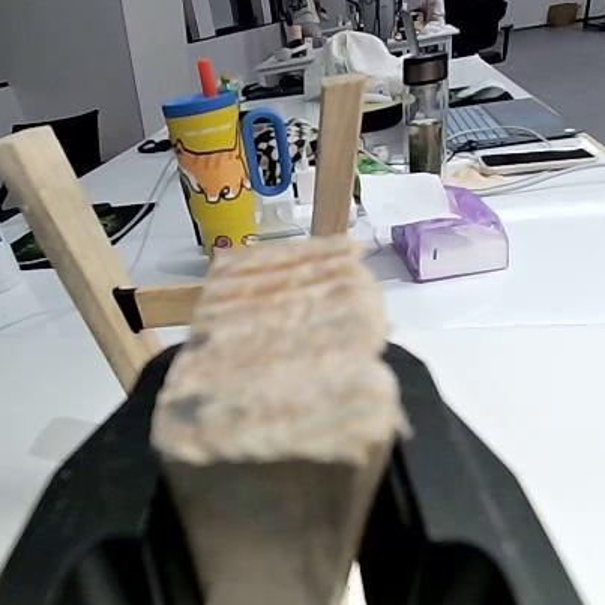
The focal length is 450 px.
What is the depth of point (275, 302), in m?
0.071
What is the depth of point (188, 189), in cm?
52.7
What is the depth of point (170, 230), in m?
0.758
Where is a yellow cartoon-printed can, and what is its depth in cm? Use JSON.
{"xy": [204, 123], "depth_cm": 47.8}
